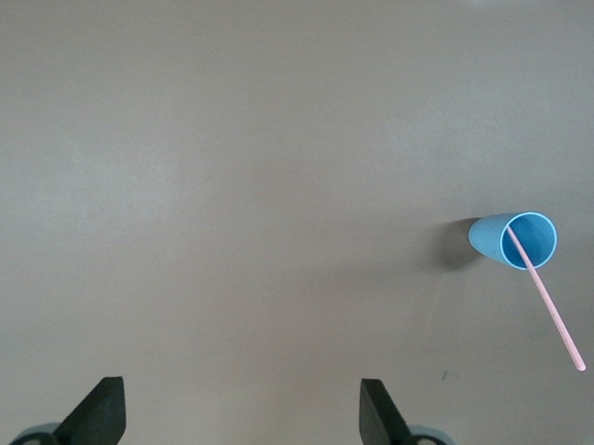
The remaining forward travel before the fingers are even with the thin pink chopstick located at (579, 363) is 0.26 m.
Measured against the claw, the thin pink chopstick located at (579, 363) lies right.
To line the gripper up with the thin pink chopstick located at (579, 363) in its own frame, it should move 0.35 m right and 0.08 m down.
